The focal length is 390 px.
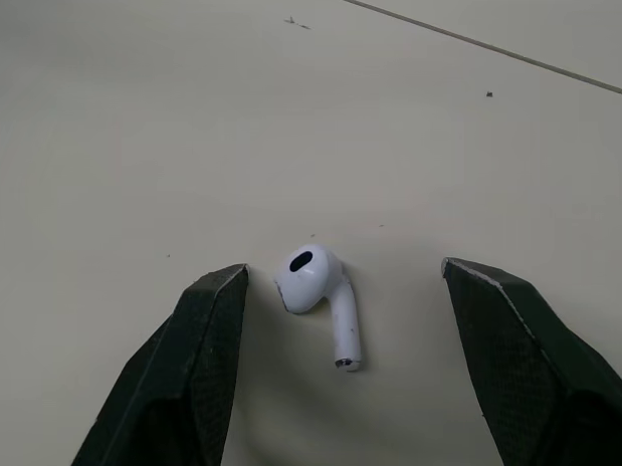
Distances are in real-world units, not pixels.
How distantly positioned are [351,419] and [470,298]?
0.125 ft

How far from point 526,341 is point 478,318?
1.6cm

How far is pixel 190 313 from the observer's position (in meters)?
0.071

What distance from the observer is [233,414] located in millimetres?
89

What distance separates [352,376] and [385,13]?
147 millimetres

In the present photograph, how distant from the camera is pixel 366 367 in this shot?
0.304 ft

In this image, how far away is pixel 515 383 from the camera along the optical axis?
67 millimetres

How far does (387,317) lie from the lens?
0.321 feet

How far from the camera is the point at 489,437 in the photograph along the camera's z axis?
8.3 centimetres

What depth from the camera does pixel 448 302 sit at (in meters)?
0.099

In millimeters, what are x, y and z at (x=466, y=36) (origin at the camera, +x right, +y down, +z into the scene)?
(62, -78, 152)

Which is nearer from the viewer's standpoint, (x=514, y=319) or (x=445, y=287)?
(x=514, y=319)

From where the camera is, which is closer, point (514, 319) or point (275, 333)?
point (514, 319)

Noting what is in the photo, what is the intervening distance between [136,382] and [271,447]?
38 millimetres

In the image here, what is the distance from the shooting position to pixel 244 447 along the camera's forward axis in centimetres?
8.6

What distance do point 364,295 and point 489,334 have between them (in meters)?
0.033

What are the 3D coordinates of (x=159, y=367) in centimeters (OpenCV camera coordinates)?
(-2.4, 2.1, 6.2)

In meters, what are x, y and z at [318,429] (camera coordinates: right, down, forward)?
(0.002, 0.044, 0.087)

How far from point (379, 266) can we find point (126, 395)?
6.5cm

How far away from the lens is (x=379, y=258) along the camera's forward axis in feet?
0.340
